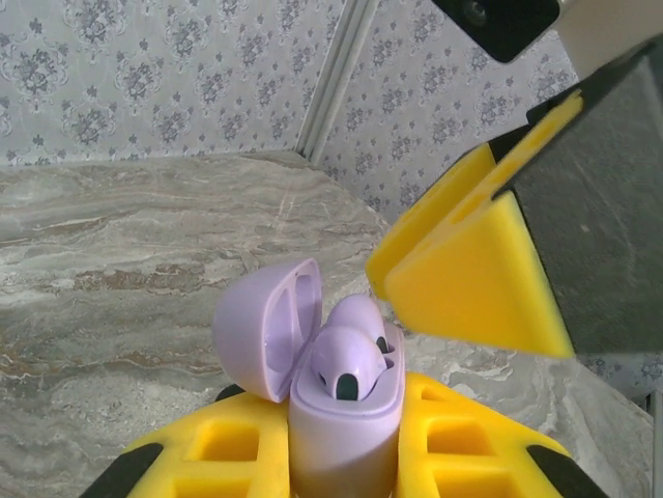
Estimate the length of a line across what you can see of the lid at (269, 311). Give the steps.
Actual size ≈ 2.5 cm
Opposite edges: (235, 382), (294, 263)
Size in pixels = √((294 − 235)² + (382 − 263)²) = 133 px
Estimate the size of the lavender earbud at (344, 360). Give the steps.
Actual size ≈ 1.3 cm
Opposite edges: (319, 335), (372, 388)
Size in pixels = √((372 − 319)² + (388 − 335)²) = 75 px
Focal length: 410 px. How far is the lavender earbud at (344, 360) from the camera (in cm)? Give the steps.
Depth = focal length × actual size ÷ size in pixels = 410 × 1.3 ÷ 75 = 7.1 cm
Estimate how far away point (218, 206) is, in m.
0.547
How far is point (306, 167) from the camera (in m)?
0.763
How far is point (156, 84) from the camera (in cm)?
55.6
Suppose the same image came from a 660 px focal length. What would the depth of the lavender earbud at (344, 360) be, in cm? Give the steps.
Depth = focal length × actual size ÷ size in pixels = 660 × 1.3 ÷ 75 = 11.4 cm
